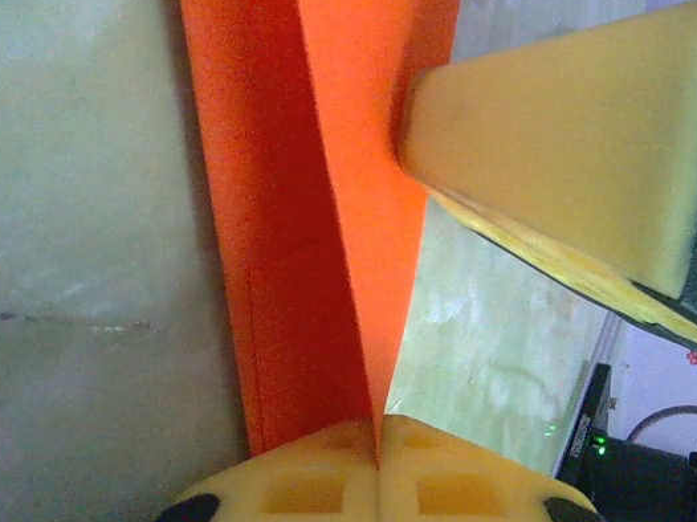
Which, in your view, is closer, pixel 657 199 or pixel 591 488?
pixel 657 199

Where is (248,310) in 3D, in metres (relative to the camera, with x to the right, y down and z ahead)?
(-0.014, 0.007, 0.073)

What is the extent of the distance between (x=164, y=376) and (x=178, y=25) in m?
0.043

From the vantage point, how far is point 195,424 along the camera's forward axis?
7.2 centimetres

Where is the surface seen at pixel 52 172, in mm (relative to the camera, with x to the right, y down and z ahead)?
(-30, -9, 53)

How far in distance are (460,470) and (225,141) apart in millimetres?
53

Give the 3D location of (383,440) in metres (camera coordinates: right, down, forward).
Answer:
(0.005, 0.027, 0.079)

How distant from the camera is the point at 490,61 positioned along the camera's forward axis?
0.067 m

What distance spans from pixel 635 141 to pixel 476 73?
22 mm

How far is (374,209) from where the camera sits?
0.078 metres

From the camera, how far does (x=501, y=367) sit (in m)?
0.191

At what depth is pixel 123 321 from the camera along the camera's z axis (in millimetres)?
62

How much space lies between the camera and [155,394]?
0.066 metres

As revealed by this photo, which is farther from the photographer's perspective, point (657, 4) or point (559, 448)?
point (657, 4)

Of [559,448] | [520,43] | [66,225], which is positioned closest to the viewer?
[66,225]

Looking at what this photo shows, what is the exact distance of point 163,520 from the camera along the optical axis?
61 mm

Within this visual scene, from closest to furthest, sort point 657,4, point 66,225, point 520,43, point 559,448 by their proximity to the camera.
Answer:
point 66,225, point 520,43, point 559,448, point 657,4

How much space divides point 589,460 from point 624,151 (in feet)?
1.115

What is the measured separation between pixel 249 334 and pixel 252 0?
1.68 inches

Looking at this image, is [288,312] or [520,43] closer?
[288,312]

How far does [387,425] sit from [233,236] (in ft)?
0.129

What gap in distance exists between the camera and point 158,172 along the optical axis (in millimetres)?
63

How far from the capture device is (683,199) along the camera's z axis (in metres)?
0.058
